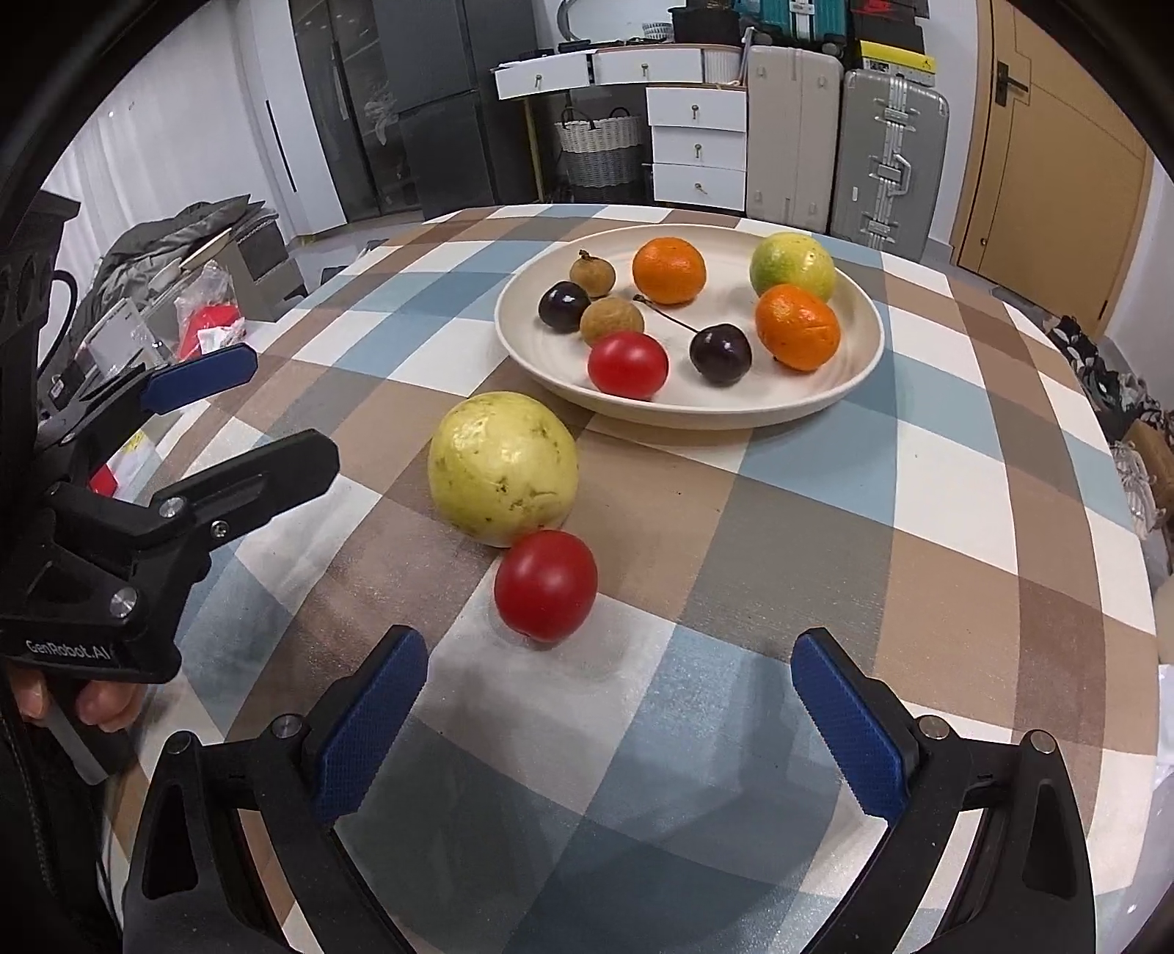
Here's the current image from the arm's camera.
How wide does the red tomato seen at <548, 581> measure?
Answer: 3.2 cm
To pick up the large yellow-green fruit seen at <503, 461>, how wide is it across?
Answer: 5.3 cm
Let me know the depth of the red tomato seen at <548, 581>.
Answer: 13.7 cm
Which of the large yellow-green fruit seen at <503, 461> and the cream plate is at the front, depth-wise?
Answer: the large yellow-green fruit
